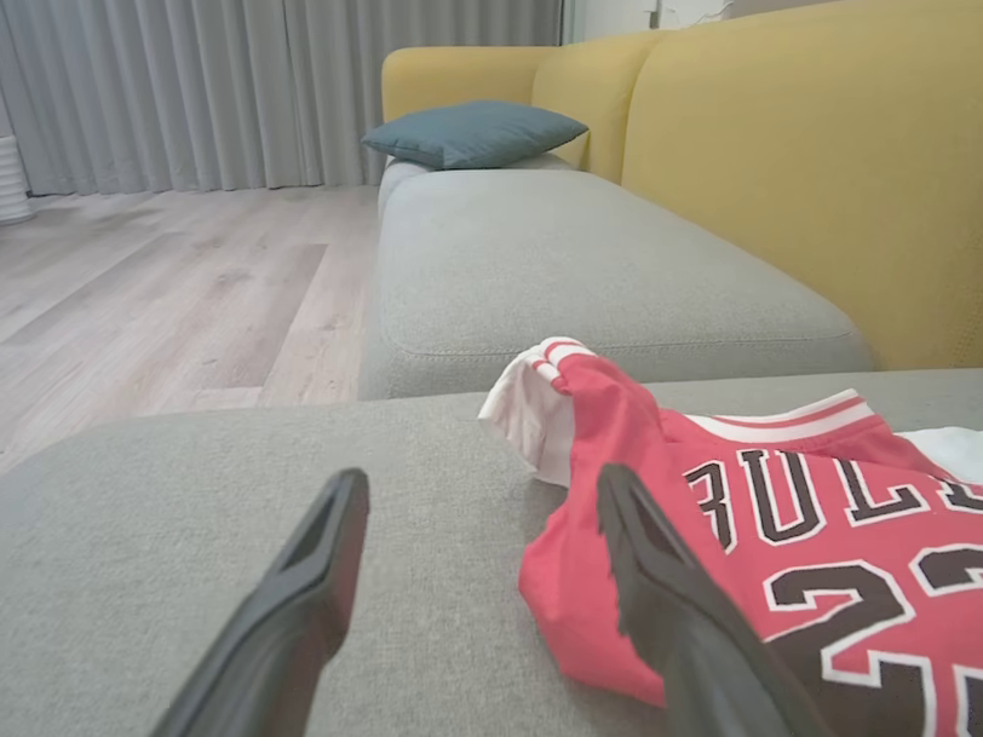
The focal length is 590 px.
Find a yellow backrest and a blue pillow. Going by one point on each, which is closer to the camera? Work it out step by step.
Yellow backrest: pixel (966, 149), depth ≈ 56.2 cm
Blue pillow: pixel (482, 133), depth ≈ 155.4 cm
Compare the depths: 56.2 < 155.4
Answer: yellow backrest
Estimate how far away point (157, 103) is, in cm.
314.2
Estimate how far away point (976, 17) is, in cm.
56.5
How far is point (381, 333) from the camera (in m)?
0.66
